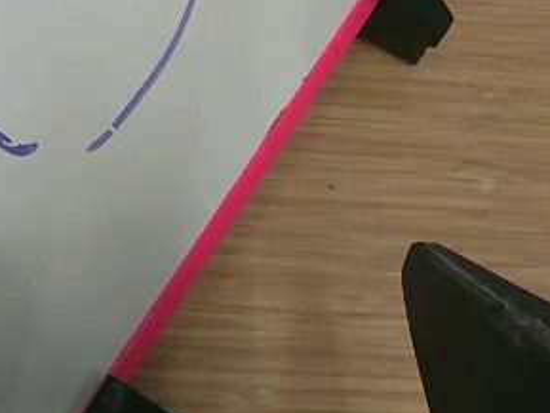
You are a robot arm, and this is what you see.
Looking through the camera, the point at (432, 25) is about 9 inches away.
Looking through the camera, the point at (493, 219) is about 9 inches away.
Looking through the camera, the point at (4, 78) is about 6 inches away.
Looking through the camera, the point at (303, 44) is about 8 inches away.
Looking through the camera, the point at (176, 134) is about 7 inches away.
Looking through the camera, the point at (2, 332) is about 6 inches away.
